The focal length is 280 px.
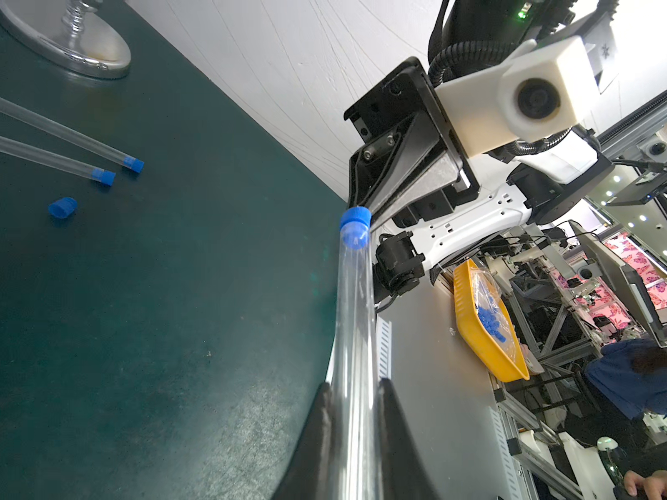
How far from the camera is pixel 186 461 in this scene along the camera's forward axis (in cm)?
27.1

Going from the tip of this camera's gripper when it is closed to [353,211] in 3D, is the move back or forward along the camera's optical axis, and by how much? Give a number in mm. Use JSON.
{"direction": "forward", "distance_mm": 66}

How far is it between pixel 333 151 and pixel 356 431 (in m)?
0.72

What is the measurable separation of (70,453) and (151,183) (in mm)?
295

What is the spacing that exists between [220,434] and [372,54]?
27.09 inches

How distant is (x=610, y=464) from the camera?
2.247 ft

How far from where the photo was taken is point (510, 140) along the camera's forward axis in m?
0.17

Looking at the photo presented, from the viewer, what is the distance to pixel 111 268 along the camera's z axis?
0.32 m

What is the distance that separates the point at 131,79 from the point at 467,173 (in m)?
0.57

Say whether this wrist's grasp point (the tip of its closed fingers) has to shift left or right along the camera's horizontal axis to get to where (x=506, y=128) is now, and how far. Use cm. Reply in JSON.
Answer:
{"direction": "right", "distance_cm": 9.9}

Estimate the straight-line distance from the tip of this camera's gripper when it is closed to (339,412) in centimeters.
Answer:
0.5

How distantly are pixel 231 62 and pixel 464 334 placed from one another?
86.5 centimetres

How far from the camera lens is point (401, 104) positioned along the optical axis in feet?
0.63

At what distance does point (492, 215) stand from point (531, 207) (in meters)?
0.06

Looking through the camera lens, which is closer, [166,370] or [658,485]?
[166,370]

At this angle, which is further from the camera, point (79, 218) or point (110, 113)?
point (110, 113)

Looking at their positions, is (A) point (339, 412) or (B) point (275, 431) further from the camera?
(B) point (275, 431)

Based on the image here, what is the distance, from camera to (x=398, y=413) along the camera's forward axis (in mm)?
79

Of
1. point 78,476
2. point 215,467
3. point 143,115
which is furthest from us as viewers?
point 143,115

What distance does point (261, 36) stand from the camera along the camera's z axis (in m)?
0.62

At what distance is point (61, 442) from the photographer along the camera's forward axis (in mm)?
232

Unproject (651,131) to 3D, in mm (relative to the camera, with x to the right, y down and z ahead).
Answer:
(695, -243, 562)

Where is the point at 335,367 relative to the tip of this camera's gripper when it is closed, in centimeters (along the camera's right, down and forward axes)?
(-0.5, -0.3, 1.9)

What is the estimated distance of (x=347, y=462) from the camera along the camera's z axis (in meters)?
0.08

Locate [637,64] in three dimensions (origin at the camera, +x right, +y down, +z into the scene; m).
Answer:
(0.619, -0.352, 0.521)

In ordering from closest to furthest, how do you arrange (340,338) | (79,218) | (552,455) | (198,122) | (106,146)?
1. (340,338)
2. (79,218)
3. (106,146)
4. (198,122)
5. (552,455)

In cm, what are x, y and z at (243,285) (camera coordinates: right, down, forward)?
(-12.7, 4.7, 41.2)
